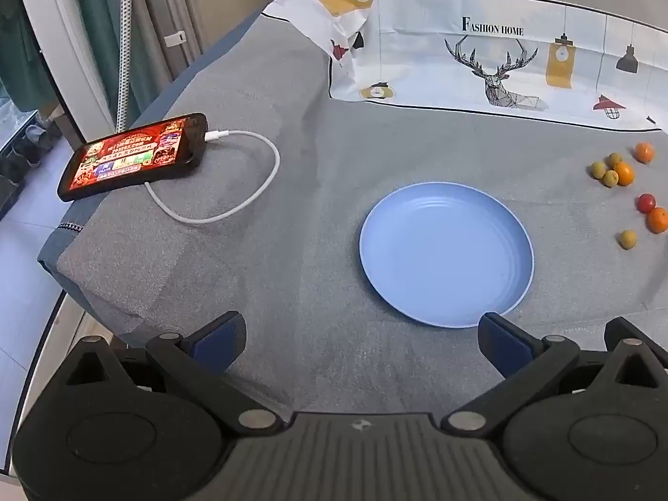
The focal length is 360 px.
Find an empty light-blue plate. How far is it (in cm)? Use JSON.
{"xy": [446, 254], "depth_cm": 39.2}
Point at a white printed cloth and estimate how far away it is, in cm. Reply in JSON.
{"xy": [517, 62], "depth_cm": 61.7}
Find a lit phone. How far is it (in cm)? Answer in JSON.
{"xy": [133, 155], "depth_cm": 26.9}
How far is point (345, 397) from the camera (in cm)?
30.5
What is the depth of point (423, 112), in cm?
57.5
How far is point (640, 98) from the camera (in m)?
0.578
